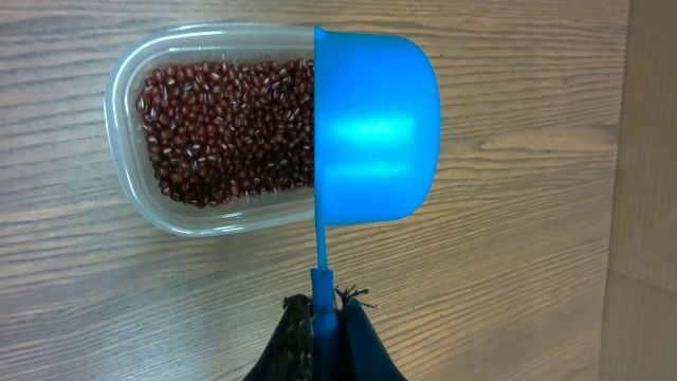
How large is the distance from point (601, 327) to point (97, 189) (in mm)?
705

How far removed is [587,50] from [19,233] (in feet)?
1.966

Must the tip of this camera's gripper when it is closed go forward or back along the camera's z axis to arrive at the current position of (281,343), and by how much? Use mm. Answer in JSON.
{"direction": "back", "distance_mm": 29}

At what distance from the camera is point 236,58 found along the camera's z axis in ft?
0.725

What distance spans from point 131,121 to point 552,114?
44.8 centimetres

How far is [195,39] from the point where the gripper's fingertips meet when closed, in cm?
17.0

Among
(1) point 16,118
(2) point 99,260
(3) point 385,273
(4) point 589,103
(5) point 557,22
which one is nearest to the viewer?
(1) point 16,118

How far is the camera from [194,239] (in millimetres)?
270

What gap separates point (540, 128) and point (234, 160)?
0.366m

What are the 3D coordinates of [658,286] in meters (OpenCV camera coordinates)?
(0.448, 0.135, 0.472)

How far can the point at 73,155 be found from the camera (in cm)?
22.9

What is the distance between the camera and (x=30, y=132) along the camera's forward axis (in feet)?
0.715

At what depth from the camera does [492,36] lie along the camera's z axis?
1.185 ft

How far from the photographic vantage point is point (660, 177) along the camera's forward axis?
1.473 feet

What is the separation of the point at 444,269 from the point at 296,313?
1.119ft

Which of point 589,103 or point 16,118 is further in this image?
point 589,103

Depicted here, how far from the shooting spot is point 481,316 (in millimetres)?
425

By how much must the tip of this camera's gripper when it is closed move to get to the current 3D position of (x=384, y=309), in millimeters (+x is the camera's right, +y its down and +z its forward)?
(52, 92, 265)

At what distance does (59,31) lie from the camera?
21.6 cm

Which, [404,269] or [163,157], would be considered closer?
[163,157]

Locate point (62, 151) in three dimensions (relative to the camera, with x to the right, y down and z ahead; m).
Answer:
(-0.182, -0.025, 0.226)

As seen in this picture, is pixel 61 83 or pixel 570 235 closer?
pixel 61 83

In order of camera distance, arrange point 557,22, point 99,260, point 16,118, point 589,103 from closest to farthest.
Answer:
point 16,118 → point 99,260 → point 557,22 → point 589,103

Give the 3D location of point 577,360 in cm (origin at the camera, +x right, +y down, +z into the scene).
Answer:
(37.8, 26.8, 53.1)

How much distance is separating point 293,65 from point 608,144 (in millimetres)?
475

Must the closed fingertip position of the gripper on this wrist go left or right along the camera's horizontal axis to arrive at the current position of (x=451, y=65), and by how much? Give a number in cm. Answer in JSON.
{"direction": "right", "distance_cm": 11.7}

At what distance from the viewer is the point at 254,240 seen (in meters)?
0.291
